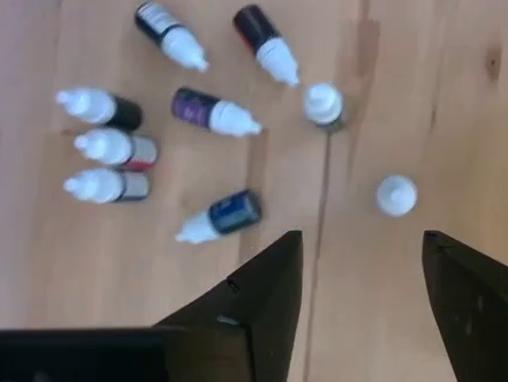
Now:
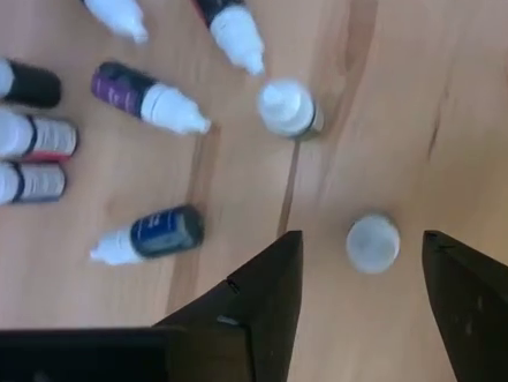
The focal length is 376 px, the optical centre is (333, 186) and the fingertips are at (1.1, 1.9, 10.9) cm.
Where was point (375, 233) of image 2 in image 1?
[399, 182]
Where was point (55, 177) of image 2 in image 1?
[143, 181]
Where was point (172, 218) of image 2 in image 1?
[240, 199]
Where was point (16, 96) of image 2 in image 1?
[116, 120]
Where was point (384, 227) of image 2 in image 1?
[404, 180]
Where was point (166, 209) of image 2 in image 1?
[232, 194]
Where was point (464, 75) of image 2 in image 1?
[451, 70]
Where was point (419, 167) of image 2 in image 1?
[424, 144]
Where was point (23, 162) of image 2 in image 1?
[125, 169]
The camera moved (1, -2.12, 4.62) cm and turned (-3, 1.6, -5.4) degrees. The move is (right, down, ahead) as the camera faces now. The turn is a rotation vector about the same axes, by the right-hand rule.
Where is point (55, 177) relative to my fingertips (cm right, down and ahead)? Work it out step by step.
Same point in image 1: (143, 181)
Lens distortion: small
Corrected for the turn = (143, 181) rotated by (3, -1.6, 5.4) degrees = (131, 142)
Shift in x = 131 - 55 = 76 px
Pixels from centre = 131 - 333 = -202 px
Depth = (focal length * move right - pixels from centre * move ahead) / shift = (376 * 1 - (-202) * 4.62) / 76 = (376 - (-933.24)) / 76 = 1309.24 / 76 = 17.2 cm
Right of the camera ~ -12.9 cm
Down from the camera ~ -0.4 cm
Offset = (right, down, depth) - fingertips = (-12.9, -0.4, 17.2) - (1.1, 1.9, 10.9) = (-14.0, -2.3, 6.3) cm
Would the fingertips close on that exact spot? no
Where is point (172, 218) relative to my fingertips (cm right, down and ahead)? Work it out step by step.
Same point in image 1: (240, 199)
Lens distortion: small
Corrected for the turn = (240, 199) rotated by (3, -1.6, 5.4) degrees = (229, 170)
Shift in x = 229 - 172 = 57 px
Pixels from centre = 229 - 333 = -104 px
Depth = (focal length * move right - pixels from centre * move ahead) / shift = (376 * 1 - (-104) * 4.62) / 57 = (376 - (-480.48)) / 57 = 856.48 / 57 = 15.0 cm
Right of the camera = (x - centre x) * depth / focal length = (172 - 333) * 15.0 / 376 = -6.4 cm
Down from the camera = (y - centre y) * depth / focal length = (218 - 186) * 15.0 / 376 = 1.3 cm
Offset = (right, down, depth) - fingertips = (-6.4, 1.3, 15.0) - (1.1, 1.9, 10.9) = (-7.5, -0.6, 4.1) cm
Would the fingertips close on that exact spot? no
